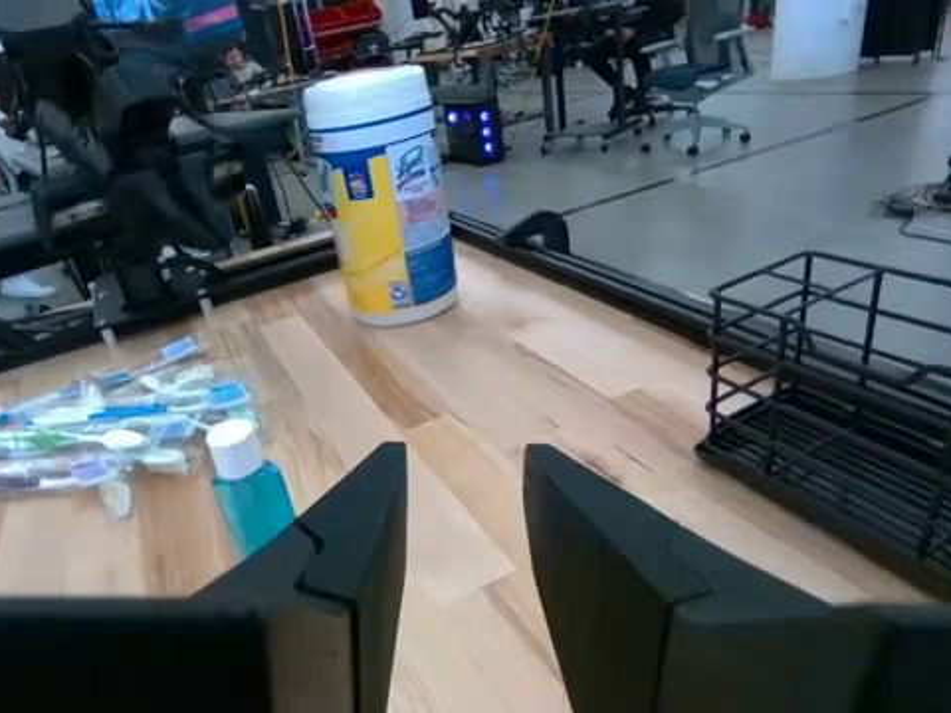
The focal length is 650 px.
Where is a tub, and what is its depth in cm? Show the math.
Location: (387, 197)
Edges: (334, 205), (439, 187)
Size in pixels = √((439 − 334)² + (205 − 187)²) = 107 px
True size ≈ 9.1 cm
Distance from the camera = focal length × true size ÷ size in pixels = 650 × 9.1 ÷ 107 = 55.3 cm
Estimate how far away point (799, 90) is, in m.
5.108
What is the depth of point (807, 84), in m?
5.202
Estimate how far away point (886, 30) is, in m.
5.018
